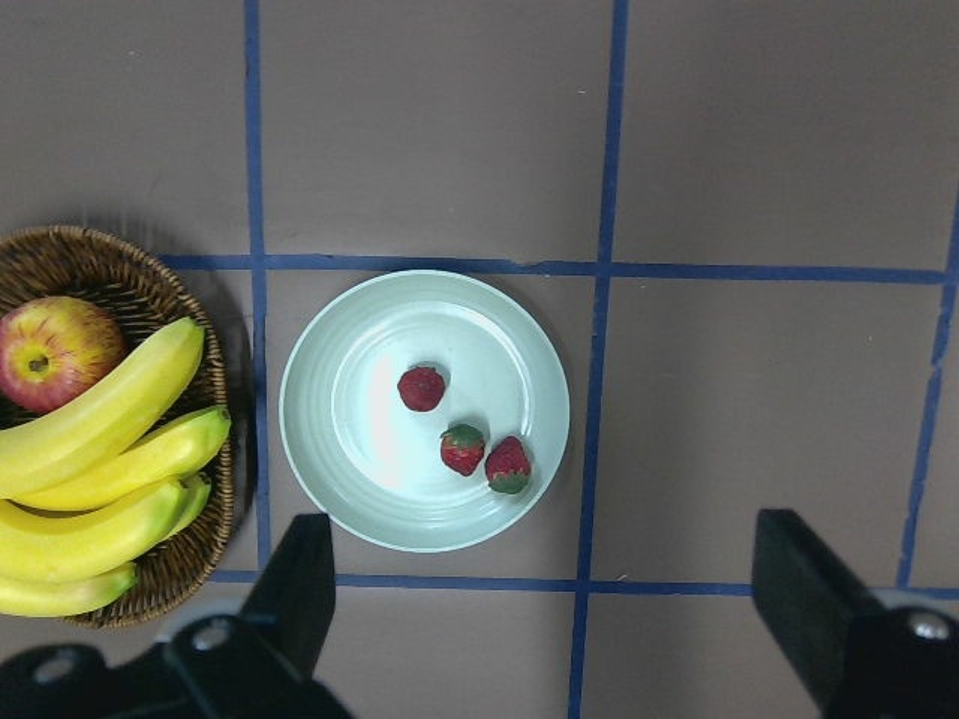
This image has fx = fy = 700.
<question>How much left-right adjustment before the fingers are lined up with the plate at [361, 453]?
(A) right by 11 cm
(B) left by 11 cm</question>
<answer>B</answer>
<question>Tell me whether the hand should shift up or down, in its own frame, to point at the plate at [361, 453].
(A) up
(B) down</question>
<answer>B</answer>
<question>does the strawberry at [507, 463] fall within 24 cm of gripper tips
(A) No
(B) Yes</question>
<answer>A</answer>
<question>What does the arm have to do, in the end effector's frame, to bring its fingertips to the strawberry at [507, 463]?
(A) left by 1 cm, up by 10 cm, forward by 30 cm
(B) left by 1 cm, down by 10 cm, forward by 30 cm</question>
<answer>B</answer>
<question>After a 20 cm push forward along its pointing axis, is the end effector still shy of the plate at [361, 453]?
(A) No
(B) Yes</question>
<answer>B</answer>
